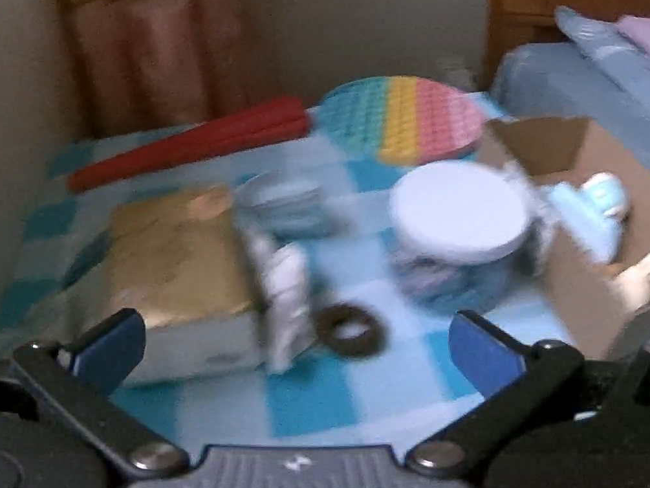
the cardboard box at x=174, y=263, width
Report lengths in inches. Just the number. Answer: 3.6
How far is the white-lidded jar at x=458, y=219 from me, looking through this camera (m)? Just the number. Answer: 0.312
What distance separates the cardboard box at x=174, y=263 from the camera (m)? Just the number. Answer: 0.306
